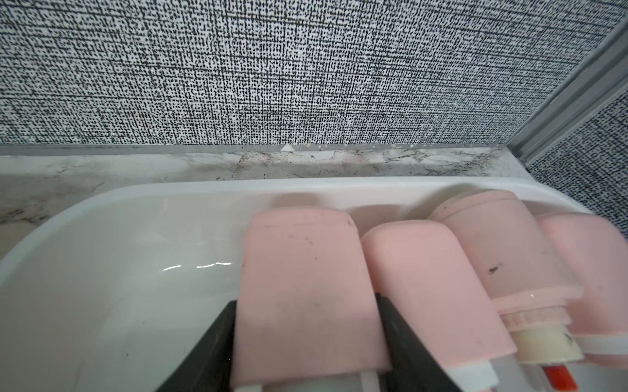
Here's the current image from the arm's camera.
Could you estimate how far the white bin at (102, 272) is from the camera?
128 millimetres

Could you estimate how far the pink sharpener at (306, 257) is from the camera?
83 millimetres

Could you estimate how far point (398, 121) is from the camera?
301 millimetres

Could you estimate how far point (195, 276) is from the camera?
170 millimetres

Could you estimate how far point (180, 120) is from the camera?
250 millimetres

